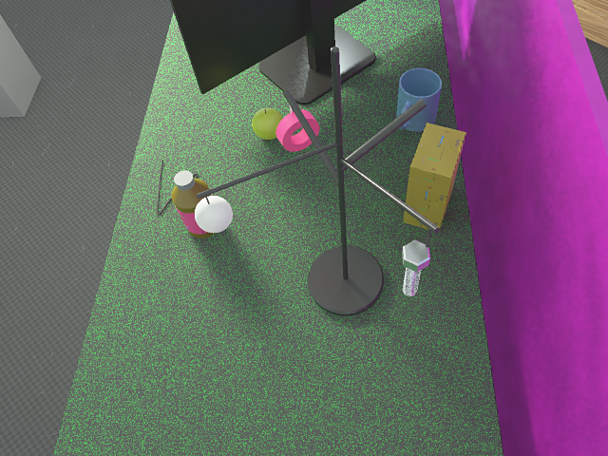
Compared to the box at pixel (433, 173), how much farther from the lens is the mug at pixel (420, 87)? Report lengths in centimetres. 25.5 cm
What's the camera's distance to point (116, 123)? Report lengths in centimetres. 227.1 cm
how about point (236, 32), is it farther than 140 cm from the camera
Reply YES or NO. NO
How far from the camera would you say the bottle at pixel (189, 201) is? Report lengths in centimetres. 88.7 cm
